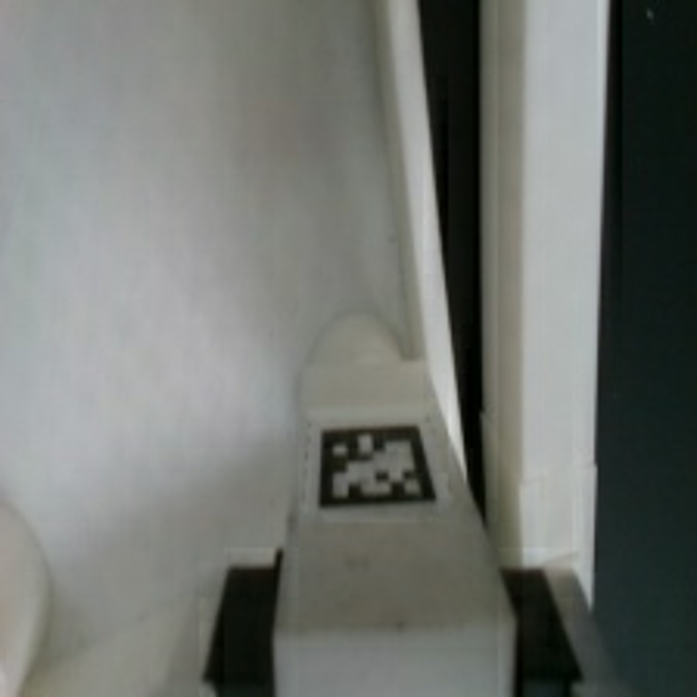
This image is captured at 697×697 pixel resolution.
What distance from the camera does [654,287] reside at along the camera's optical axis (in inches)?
6.30

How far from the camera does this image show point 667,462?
17.1 cm

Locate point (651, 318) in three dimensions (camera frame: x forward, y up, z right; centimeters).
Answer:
(16.2, 0.4, 9.8)

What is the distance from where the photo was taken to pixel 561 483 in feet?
0.443

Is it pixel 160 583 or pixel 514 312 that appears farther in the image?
pixel 160 583

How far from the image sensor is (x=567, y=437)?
0.133 m

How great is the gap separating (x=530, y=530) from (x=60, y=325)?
0.137 m

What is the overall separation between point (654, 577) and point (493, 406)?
0.081 m

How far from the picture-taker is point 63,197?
136mm

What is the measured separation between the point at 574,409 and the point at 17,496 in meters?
0.161

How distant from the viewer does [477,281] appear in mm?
153

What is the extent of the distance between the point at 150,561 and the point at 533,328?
12.1cm

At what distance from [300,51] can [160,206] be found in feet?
0.152

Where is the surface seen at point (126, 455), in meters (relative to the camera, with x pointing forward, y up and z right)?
(0.149, -0.019, -0.069)

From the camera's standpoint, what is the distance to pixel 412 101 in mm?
116

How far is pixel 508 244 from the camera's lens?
5.23 inches

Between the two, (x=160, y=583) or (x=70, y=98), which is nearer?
(x=70, y=98)

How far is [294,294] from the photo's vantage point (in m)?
0.147

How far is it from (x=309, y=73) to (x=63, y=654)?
0.420 feet

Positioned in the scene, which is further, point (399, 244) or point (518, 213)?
point (399, 244)

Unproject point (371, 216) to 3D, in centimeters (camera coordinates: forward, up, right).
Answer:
(14.5, 2.1, 0.5)
